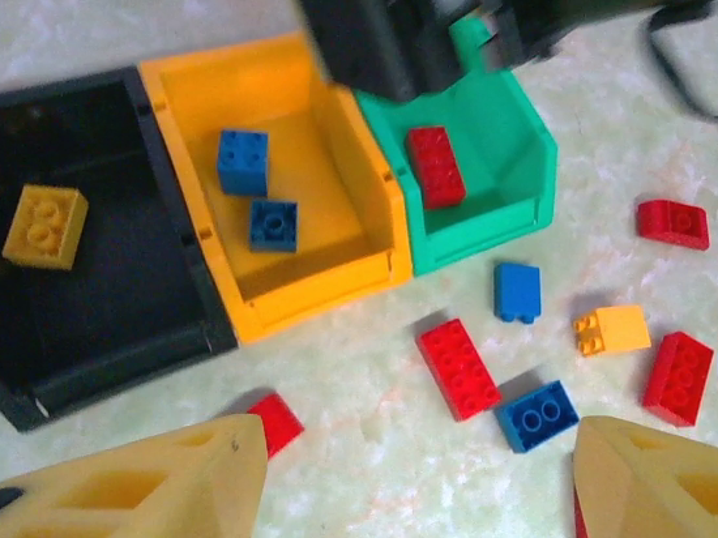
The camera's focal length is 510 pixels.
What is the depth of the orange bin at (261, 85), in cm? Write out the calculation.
Physical size ≈ 18.2 cm
Opposite edges: (234, 47), (335, 306)
Size in the image = sqrt((335 - 234)^2 + (306 - 47)^2) = 278 px
Distance = focal length * physical size / size in the image = 510 * 18.2 / 278 = 33.4 cm
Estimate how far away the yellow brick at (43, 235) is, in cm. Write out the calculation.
Physical size ≈ 5.1 cm
Opposite edges: (35, 265), (57, 188)
Size in the image = sqrt((57 - 35)^2 + (265 - 188)^2) = 80 px
Distance = focal length * physical size / size in the image = 510 * 5.1 / 80 = 32.5 cm
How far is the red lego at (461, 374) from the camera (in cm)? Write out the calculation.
Physical size ≈ 6.1 cm
Opposite edges: (437, 328), (480, 410)
Size in the image = sqrt((480 - 437)^2 + (410 - 328)^2) = 93 px
Distance = focal length * physical size / size in the image = 510 * 6.1 / 93 = 33.5 cm
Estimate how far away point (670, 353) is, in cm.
38.6
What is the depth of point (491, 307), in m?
0.392
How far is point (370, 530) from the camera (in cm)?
32.0
